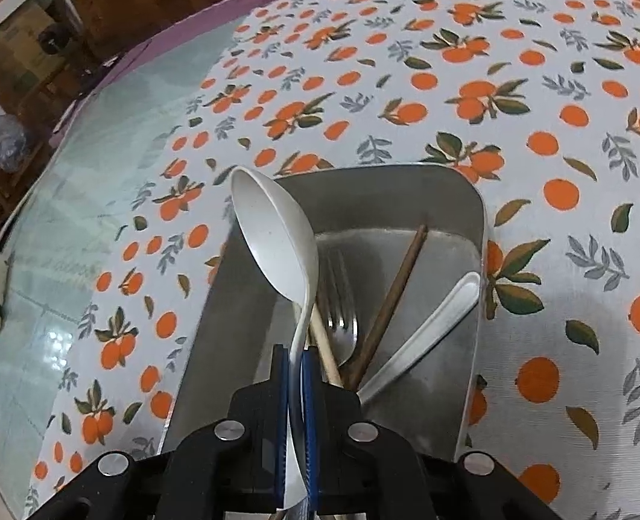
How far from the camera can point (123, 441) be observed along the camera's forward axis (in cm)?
21.9

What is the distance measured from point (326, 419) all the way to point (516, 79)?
0.264 metres

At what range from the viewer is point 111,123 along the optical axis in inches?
21.81

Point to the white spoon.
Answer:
(275, 245)

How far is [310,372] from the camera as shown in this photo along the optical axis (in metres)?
0.107

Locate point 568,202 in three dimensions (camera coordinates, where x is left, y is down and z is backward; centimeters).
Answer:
(-13.8, -3.2, -17.1)

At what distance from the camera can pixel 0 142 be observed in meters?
1.202

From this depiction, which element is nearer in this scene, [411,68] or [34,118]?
[411,68]

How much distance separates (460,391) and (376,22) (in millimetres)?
360

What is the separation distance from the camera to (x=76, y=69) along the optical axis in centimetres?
133.2

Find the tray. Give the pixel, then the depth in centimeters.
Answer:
(468, 221), 16.6 centimeters

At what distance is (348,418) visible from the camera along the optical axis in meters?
0.088

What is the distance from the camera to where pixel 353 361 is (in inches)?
7.10

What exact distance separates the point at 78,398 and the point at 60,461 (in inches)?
2.65

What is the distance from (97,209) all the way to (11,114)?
1.584 meters

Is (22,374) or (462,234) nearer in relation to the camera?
(462,234)

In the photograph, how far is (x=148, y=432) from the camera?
0.704ft

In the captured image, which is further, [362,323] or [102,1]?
[102,1]

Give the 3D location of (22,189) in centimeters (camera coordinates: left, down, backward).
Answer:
(132.8, -32.8, -125.8)
